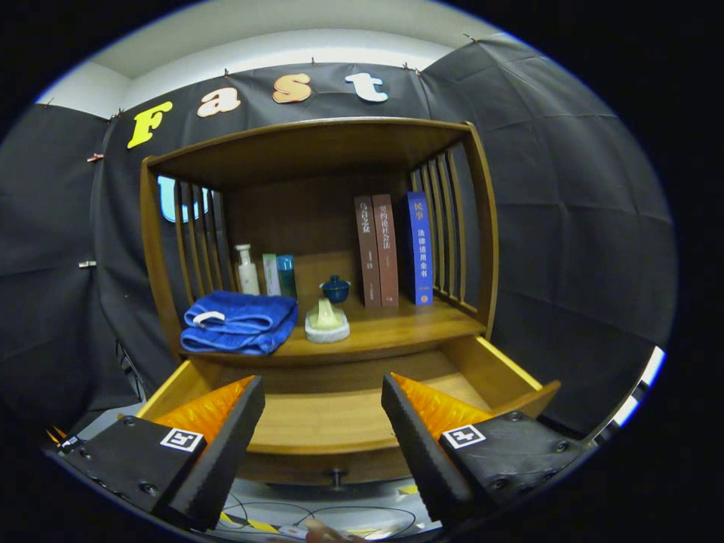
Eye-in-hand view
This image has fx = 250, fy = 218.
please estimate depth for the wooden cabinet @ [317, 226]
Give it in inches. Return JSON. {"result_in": 25.9}
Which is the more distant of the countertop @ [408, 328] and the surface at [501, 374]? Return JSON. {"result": "countertop @ [408, 328]"}
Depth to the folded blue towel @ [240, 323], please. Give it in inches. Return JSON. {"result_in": 13.9}
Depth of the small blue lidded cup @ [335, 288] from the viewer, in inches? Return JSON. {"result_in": 21.9}
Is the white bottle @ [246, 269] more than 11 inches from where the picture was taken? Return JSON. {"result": true}
